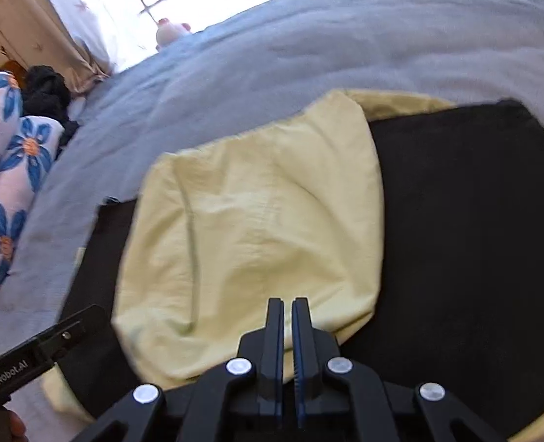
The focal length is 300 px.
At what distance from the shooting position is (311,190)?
8.91 inches

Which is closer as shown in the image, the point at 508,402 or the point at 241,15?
the point at 508,402

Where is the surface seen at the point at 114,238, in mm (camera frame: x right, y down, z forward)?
(-204, 21, 348)

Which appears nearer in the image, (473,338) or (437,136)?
(473,338)

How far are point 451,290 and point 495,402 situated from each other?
0.08 metres

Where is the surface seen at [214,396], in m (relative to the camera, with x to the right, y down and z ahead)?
(-0.015, 0.043, 0.064)

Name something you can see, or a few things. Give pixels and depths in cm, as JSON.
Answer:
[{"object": "garment", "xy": [250, 234], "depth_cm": 22.7}, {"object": "board", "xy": [495, 234], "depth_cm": 15.6}]

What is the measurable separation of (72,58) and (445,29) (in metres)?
1.45

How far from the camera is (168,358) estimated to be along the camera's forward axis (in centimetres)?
19.8

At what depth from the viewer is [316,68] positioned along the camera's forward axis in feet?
1.33

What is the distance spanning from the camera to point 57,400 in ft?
0.74

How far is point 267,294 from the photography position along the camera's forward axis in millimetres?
201

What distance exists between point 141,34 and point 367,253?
1.41 metres

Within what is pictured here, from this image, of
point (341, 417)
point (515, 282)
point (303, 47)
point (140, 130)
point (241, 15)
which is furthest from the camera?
point (241, 15)

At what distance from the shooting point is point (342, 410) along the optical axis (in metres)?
0.06

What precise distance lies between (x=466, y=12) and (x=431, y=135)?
0.40 metres

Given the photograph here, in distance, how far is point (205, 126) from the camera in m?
0.43

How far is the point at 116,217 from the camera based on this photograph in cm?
37.5
